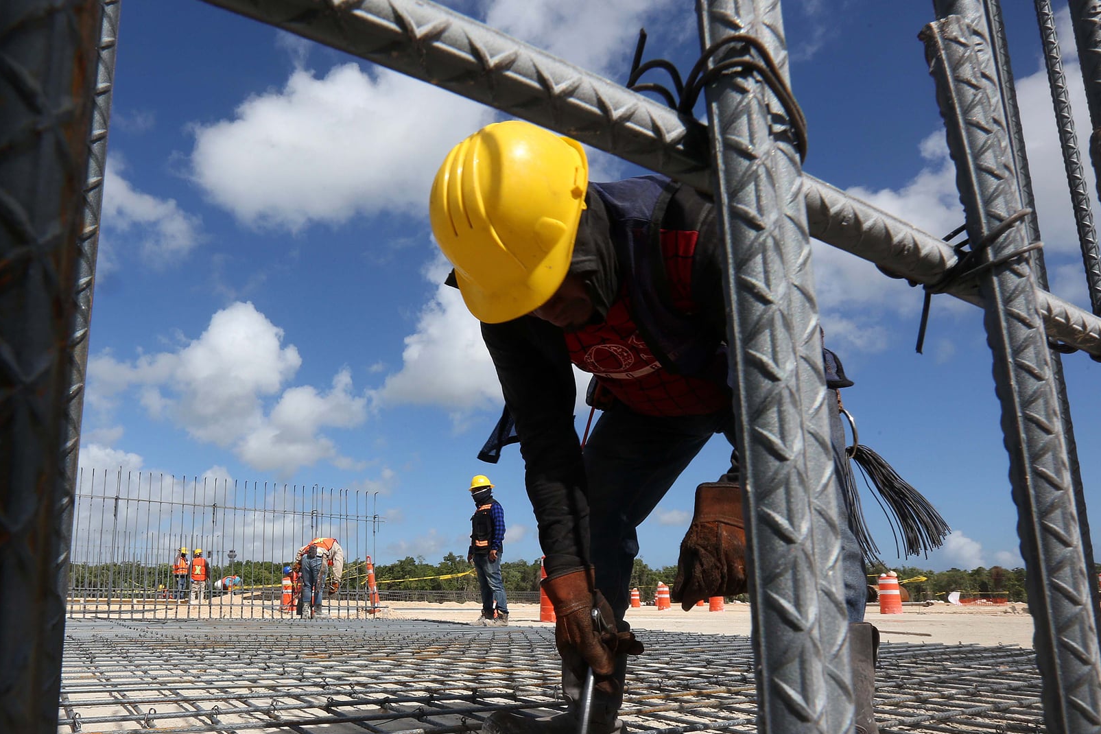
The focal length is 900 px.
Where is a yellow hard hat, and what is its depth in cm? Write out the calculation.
Pixel: (509, 216)
Edges: (494, 323), (522, 123)
Size in pixels = √((522 − 494)² + (323 − 123)²) = 202 px
Physical size ≈ 30.0 cm
Depth = focal length × physical size / size in pixels = 900 × 30.0 / 202 = 133.7 cm
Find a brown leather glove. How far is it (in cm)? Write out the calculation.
Pixel: (712, 547)
Edges: (689, 609), (726, 484)
Size in pixels = √((726 − 689)² + (609 − 484)²) = 130 px
Physical size ≈ 16.8 cm
Depth = focal length × physical size / size in pixels = 900 × 16.8 / 130 = 116.3 cm
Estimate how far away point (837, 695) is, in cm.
63.2
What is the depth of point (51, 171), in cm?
45.7
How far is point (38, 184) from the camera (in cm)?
45.3
